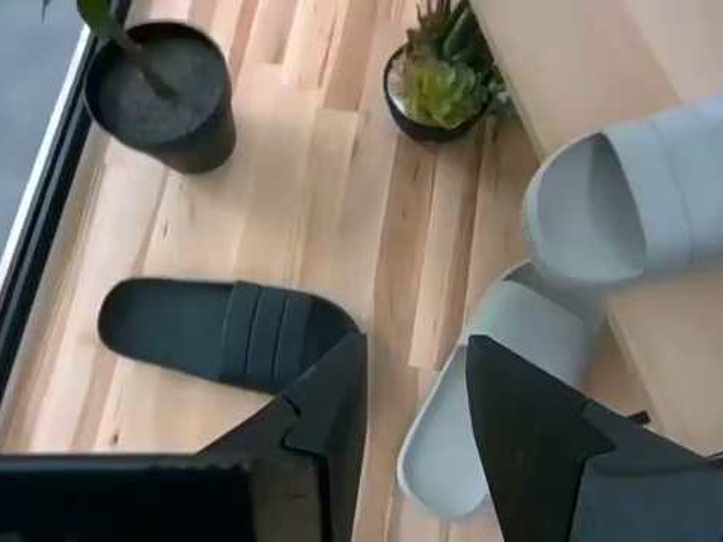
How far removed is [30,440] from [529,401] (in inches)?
19.95

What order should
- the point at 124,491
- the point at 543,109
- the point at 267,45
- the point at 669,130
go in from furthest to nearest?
the point at 267,45 > the point at 543,109 > the point at 669,130 > the point at 124,491

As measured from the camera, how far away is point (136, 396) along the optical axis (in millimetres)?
448

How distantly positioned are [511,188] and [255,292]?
0.873 ft

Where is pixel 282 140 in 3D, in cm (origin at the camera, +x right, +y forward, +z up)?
(-8.0, 50.2, 13.3)

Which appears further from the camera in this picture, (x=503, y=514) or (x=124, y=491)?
(x=503, y=514)

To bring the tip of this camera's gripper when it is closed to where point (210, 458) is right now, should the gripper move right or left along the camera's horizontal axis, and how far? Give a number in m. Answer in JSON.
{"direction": "left", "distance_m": 0.026}

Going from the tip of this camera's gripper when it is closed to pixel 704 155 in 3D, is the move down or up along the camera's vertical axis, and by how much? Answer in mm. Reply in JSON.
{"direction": "up", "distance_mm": 84}

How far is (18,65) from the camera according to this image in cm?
178.8

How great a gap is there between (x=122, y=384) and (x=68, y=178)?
0.711ft

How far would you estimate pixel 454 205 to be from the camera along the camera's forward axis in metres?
0.478

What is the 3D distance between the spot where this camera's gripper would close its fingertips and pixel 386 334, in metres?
0.344

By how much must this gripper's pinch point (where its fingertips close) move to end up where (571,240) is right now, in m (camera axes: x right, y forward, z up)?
(0.112, 0.179, 0.039)

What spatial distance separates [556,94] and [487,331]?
7.35 inches

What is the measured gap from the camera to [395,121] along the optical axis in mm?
469

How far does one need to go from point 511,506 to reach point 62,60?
7.114ft

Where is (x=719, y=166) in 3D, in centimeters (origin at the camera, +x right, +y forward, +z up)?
(19.5, 25.6, 5.7)

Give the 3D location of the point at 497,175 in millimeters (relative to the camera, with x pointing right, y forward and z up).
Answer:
(137, 484, 96)

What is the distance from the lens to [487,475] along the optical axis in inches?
3.56

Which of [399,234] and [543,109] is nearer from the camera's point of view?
[543,109]

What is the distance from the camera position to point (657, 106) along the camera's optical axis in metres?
0.336

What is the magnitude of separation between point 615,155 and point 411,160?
0.228 m

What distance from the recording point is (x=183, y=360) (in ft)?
1.388

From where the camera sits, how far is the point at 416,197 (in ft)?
1.580

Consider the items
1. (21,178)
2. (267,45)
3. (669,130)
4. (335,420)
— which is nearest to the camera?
(335,420)

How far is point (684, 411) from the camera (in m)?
0.274

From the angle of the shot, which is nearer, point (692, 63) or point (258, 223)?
point (692, 63)
